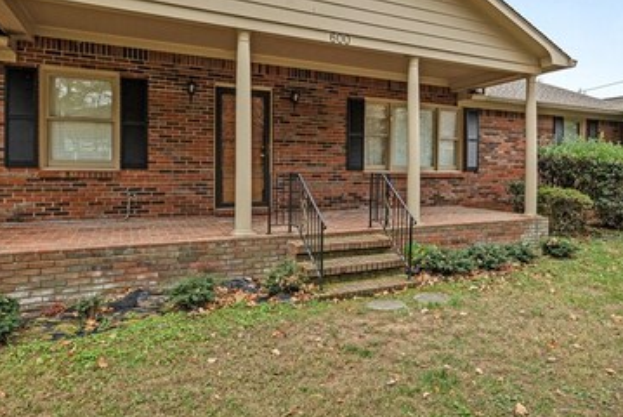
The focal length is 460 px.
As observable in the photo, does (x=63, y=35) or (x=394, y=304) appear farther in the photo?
(x=63, y=35)

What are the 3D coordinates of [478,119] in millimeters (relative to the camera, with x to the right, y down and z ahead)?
(3830, -2061, 10146)

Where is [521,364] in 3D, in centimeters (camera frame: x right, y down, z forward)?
(169, 123, 364)

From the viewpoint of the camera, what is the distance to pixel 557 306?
5.02 metres

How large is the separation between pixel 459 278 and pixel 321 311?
2274mm

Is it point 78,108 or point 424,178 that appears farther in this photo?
point 424,178

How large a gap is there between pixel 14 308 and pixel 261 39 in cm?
441

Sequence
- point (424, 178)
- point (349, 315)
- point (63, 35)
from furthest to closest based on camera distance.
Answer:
point (424, 178) > point (63, 35) > point (349, 315)

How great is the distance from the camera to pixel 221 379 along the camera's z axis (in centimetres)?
350

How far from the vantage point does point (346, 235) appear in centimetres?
639

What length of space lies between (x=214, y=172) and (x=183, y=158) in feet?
1.75

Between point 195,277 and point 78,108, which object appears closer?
point 195,277

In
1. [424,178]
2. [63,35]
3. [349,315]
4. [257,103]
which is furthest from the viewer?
[424,178]

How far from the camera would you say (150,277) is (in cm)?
536

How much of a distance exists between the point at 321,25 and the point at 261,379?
4610 mm

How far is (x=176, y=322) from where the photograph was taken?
467cm

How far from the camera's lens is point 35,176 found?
6.84 m

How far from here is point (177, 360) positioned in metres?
3.83

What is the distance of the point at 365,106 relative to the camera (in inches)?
350

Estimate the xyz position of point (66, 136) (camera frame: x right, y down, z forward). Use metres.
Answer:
(-3.57, -1.09, 7.04)

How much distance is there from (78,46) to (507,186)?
896 cm

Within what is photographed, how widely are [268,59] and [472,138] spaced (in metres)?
5.02

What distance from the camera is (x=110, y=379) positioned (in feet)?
11.6
